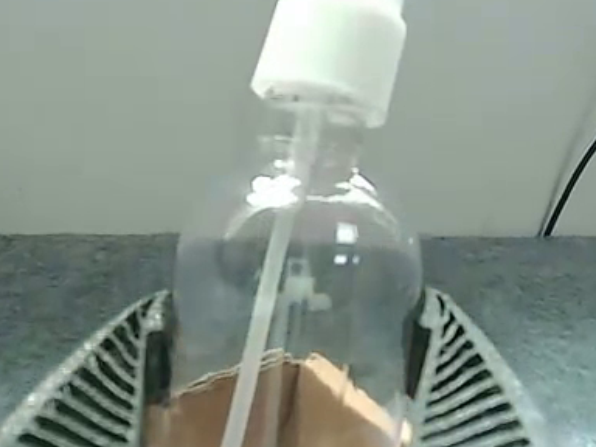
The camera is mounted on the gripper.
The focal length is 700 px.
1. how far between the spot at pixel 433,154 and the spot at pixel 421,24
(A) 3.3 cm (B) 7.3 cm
B
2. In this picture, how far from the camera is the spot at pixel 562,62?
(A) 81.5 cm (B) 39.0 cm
B
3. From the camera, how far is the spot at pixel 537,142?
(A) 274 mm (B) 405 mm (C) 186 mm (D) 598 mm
B
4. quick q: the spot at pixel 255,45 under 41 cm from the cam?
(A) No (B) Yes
B
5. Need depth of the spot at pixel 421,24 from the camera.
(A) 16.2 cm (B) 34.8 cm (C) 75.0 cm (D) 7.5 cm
B
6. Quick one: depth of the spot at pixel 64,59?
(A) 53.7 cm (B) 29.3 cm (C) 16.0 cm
B
